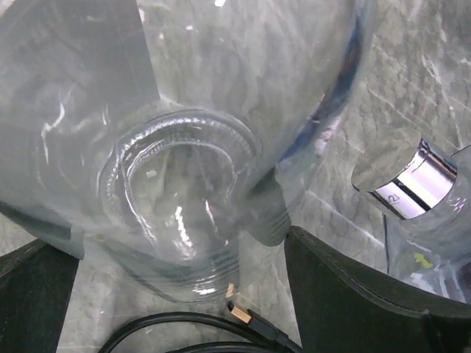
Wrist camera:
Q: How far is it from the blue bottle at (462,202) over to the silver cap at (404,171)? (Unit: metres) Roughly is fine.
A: 0.03 meters
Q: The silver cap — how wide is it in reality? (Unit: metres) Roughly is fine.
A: 0.03 meters
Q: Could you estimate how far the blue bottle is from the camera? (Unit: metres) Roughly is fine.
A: 0.14 meters
